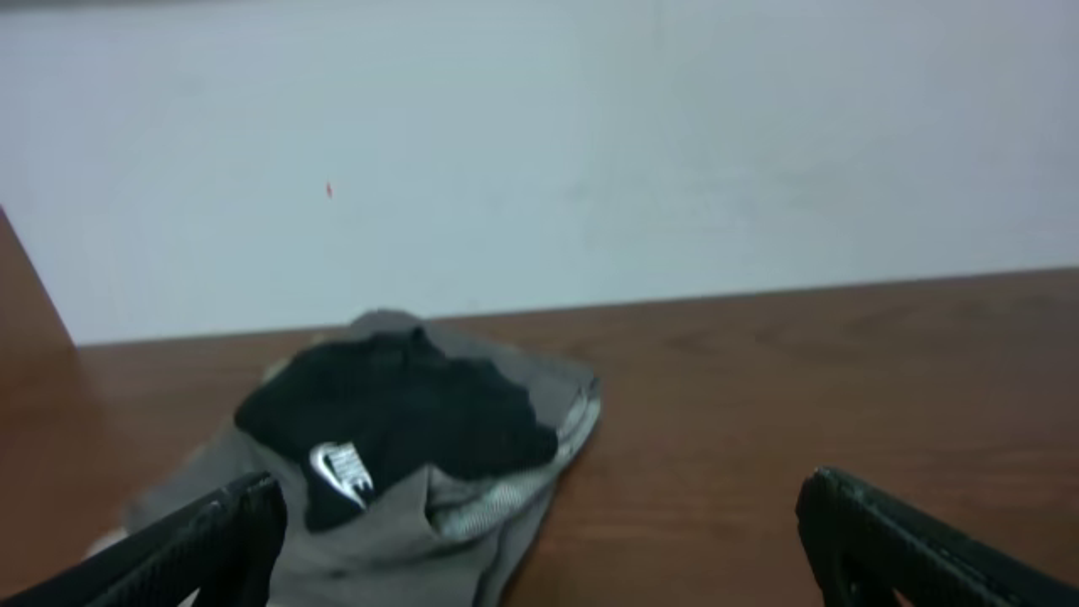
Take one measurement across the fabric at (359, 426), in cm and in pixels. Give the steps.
Actual size ≈ 15.5 cm
Endpoints: (277, 451), (509, 381)
Size in pixels = √((509 - 277)² + (451 - 381)²) = 242 px
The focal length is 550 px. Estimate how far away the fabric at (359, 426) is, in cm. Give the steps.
Depth = focal length × actual size / size in pixels = 550 × 15.5 / 242 = 35.2 cm
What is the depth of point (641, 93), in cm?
57.8
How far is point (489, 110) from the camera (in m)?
0.580
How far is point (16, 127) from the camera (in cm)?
57.1
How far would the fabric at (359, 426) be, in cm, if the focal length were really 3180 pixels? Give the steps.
Depth = focal length × actual size / size in pixels = 3180 × 15.5 / 242 = 203.7 cm
